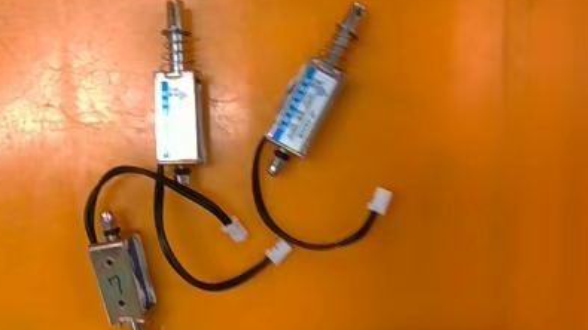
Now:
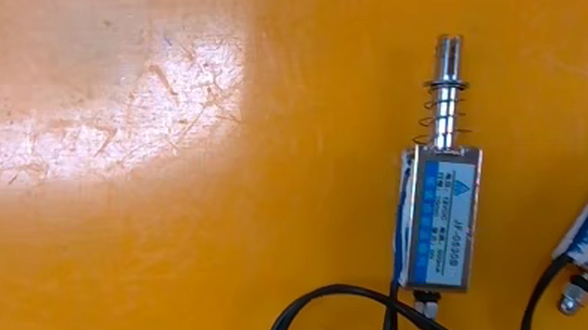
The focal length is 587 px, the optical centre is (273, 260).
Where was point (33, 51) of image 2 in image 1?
out of view
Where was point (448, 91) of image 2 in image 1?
[176, 36]
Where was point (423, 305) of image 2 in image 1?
[180, 177]
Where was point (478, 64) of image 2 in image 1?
[203, 19]
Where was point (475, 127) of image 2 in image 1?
[207, 60]
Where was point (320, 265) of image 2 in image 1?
[120, 160]
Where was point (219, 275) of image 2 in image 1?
[55, 172]
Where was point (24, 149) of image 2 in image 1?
out of view
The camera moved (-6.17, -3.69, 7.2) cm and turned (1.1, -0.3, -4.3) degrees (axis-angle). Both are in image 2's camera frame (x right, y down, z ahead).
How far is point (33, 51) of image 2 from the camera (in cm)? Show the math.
Match in image 1: out of view, so can't triangulate
Depth by eye: about 12.9 cm
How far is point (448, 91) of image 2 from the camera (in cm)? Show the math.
Match in image 1: (176, 36)
Lens distortion: small
Without the rotation = (176, 36) rotated by (-1.1, 0.3, 4.3) degrees = (196, 43)
Disparity in x = 196 - 448 = -252 px
Pixels from centre = 196 - 273 = -77 px
Depth = (focal length * move right - pixels from centre * move ahead) / disparity = (587 * (-6.17) - (-77) * 7.2) / (-252) = (-3621.79 - (-554.4)) / (-252) = -3067.39 / (-252) = 12.2 cm
